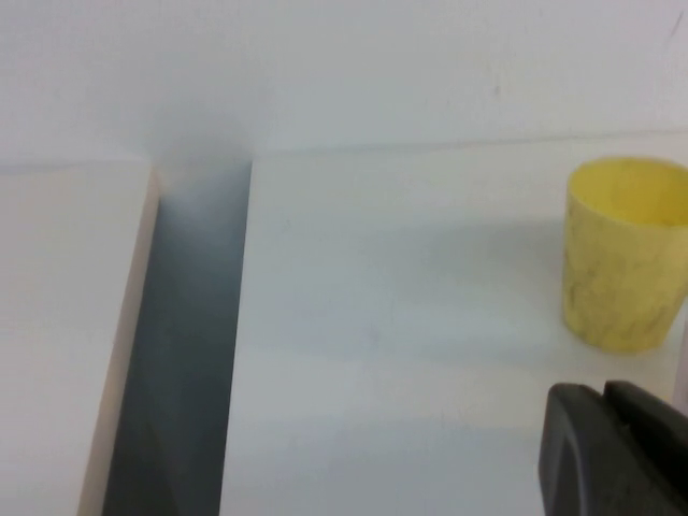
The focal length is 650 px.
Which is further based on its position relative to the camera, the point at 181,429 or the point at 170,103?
the point at 181,429

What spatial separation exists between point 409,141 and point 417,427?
13.10 inches

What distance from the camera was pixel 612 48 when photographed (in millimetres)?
560

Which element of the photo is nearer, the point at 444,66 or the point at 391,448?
the point at 391,448

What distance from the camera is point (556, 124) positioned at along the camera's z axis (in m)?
0.598

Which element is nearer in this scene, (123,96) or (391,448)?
(391,448)

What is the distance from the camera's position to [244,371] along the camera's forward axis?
0.374 m

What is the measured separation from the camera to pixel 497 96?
1.901 feet

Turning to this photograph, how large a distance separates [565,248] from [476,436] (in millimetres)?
120

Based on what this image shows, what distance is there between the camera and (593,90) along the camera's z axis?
581mm

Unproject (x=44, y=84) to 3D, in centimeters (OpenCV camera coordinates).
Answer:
(-25.1, -15.5, 55.6)

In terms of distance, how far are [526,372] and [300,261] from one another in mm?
176

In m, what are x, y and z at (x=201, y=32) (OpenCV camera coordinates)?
(-0.113, -0.192, 0.535)

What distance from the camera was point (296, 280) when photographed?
0.444 meters

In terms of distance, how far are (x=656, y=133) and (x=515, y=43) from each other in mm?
170

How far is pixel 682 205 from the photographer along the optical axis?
1.197 feet

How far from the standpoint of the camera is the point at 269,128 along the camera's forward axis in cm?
58.8
